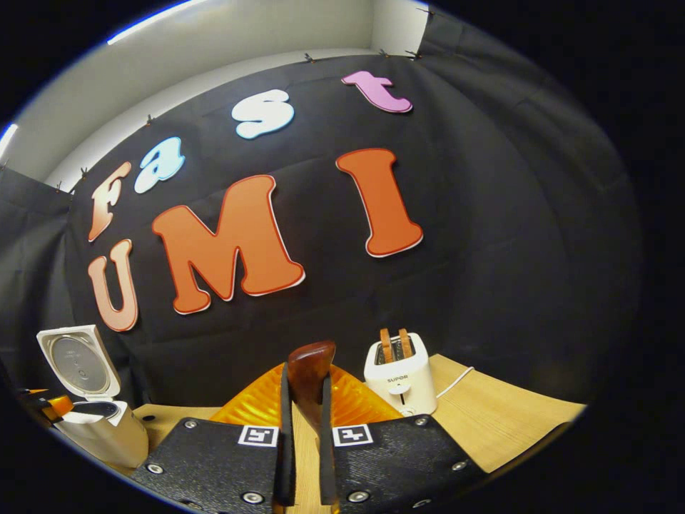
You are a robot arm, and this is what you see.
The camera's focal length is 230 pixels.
pixel 326,302 distance from lens (centimetres):
50.9
pixel 383,284 → pixel 414,351 length (centimetres):
19.9
pixel 383,284 range from camera (centimetres):
52.7
pixel 262,136 depth estimate (centimetres):
51.1
pixel 166,207 depth value (centimetres):
46.8
pixel 386,243 distance from lens (centimetres):
52.4
d(pixel 326,302, pixel 166,207) (centimetres):
51.2
viewer distance to pixel 147,364 (centimetres):
43.6
